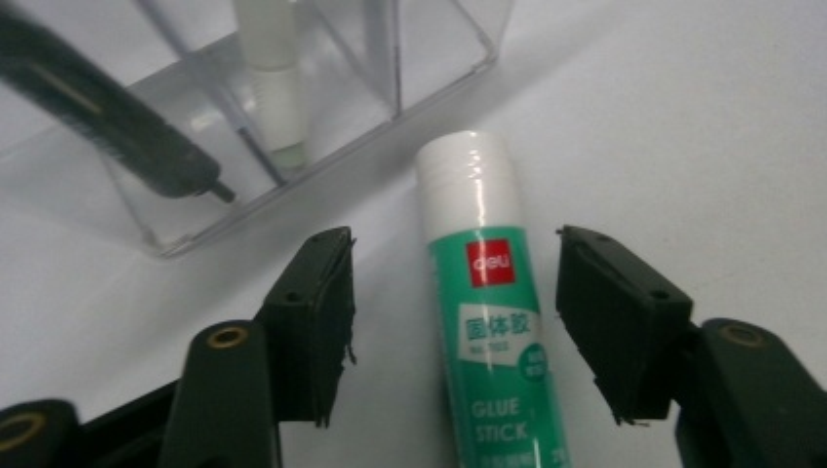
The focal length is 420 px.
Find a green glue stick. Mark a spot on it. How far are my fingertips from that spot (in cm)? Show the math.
Where the fingertips would meet: pixel (450, 262), depth ≈ 11.4 cm
Green glue stick: pixel (500, 387), depth ≈ 9.0 cm
Ahead = object depth − fingertip depth = 9.0 − 11.4 = -2.4 cm
Right of the fingertips ≈ 0.9 cm
Down from the fingertips ≈ 2.5 cm
Straight-line distance = √(ahead² + right² + down²) = √((-2.4)² + 0.9² + 2.5²) = 3.6 cm
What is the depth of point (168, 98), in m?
0.14
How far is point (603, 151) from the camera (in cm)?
13.3
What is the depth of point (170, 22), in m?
0.14
